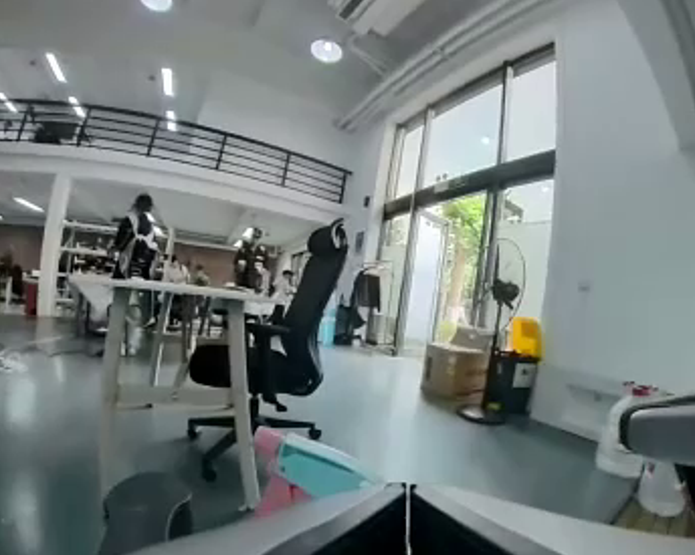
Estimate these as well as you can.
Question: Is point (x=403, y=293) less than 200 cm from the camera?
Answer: no

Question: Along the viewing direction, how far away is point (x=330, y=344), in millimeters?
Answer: 4976 mm

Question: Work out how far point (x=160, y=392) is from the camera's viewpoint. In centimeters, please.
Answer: 78.9 cm

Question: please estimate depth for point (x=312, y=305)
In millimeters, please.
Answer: 1334 mm

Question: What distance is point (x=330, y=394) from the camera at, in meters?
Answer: 2.328 m

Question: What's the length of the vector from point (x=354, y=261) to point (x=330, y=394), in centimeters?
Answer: 354.4 cm

